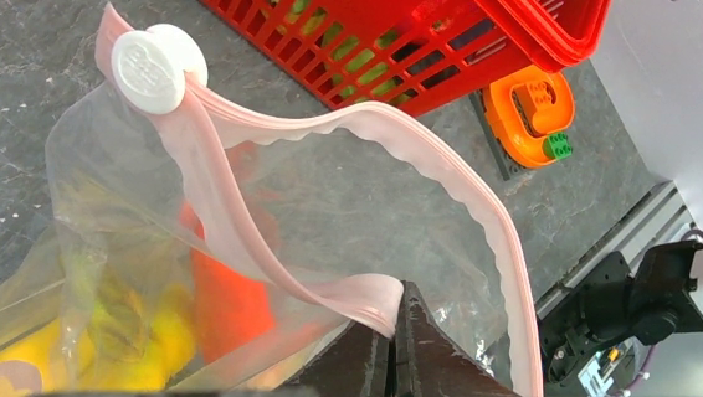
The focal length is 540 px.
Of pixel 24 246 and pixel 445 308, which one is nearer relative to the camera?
pixel 24 246

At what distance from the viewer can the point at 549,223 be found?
0.61 meters

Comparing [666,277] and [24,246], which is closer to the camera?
[24,246]

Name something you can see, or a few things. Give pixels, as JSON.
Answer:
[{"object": "zipper", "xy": [380, 118]}]

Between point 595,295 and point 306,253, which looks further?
point 595,295

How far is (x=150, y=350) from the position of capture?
32.1 centimetres

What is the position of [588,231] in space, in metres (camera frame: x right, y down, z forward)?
(0.295, 0.041, 0.642)

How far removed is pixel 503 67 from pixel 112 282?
0.926 feet

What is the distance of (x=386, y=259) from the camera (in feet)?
1.61

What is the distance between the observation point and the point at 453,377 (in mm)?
80

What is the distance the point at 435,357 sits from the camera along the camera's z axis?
3.50 inches

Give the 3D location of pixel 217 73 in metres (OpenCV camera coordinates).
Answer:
(-0.110, -0.103, 0.463)

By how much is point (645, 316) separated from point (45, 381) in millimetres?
497

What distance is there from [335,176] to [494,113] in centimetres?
20.9

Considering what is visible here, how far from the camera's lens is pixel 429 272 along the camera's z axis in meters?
0.51

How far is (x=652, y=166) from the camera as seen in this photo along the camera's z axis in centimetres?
75.6

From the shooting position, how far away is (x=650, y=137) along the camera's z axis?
0.75 m

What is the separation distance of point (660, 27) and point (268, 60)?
0.54 metres
